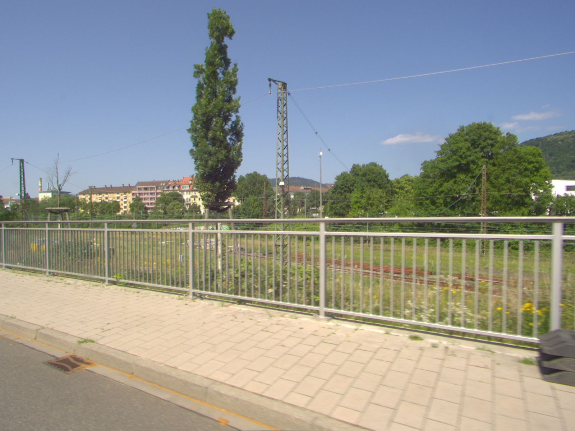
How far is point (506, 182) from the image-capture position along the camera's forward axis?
69.6 metres

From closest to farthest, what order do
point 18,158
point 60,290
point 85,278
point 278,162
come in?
point 60,290, point 85,278, point 278,162, point 18,158

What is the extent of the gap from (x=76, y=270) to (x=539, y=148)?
82115 millimetres

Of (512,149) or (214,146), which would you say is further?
(512,149)

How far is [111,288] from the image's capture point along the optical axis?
22.3 ft

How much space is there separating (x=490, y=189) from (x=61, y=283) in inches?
3133

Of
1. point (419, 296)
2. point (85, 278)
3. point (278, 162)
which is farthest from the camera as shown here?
point (419, 296)

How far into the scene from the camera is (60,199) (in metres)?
11.6

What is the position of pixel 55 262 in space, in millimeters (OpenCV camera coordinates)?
(-6413, 1246, 9349)

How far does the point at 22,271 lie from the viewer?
29.6 ft

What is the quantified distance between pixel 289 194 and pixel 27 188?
4691 cm

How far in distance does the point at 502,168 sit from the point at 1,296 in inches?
3191

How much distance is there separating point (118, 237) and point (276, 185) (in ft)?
51.6

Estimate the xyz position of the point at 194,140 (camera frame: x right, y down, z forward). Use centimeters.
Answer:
(-209, -162, 783)

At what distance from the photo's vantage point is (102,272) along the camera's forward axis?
7.75 metres

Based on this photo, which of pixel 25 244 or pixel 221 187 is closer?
pixel 221 187

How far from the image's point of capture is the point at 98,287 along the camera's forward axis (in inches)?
271

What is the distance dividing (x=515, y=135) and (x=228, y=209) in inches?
3106

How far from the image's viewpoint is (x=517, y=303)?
32755mm

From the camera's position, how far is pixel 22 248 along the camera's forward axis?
9036 mm

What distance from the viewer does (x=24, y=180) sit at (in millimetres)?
49276

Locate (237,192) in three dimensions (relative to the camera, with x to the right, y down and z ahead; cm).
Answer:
(-119, -52, 823)

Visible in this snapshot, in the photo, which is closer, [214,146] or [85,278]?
[214,146]
